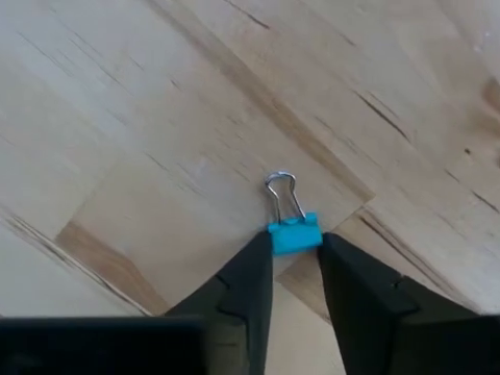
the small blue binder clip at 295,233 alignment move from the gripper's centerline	4 mm to the left and 8 mm up
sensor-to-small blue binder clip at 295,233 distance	101 mm
